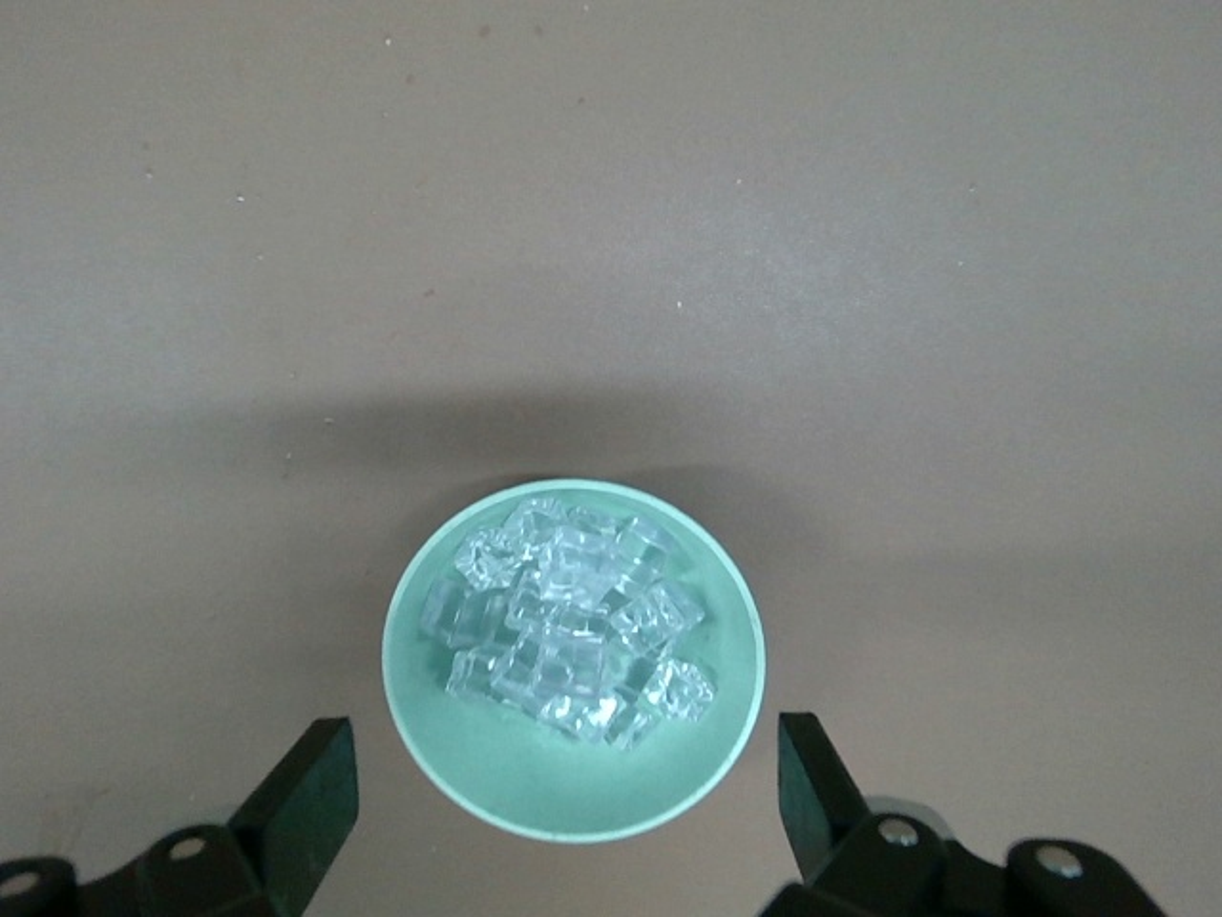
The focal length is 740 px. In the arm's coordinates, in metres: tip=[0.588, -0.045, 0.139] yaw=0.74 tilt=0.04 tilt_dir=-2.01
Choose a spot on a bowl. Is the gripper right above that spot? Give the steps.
Bowl: at (541, 784)
Where the gripper would land: (593, 583)
Error right in the image ≈ -0.023 m
Error up in the image ≈ -0.081 m
Image right, in the arm's axes = (cos(yaw), sin(yaw)) = (cos(0.74), sin(0.74)) = (0.738, 0.674)
Image up, in the arm's axes = (-sin(yaw), cos(yaw)) = (-0.674, 0.738)
Move = error right · image right + error up · image up = -0.023 · (0.738, 0.674) + (-0.081) · (-0.674, 0.738) = (0.038, -0.075) m
Target = tip + move = (0.588, -0.045) + (0.038, -0.075) = (0.626, -0.120) m
Distance to move = √(0.038² + (-0.075)²) = 0.084 m
Lined up (within 0.02 m)? 0.084 ≥ 0.02, so no
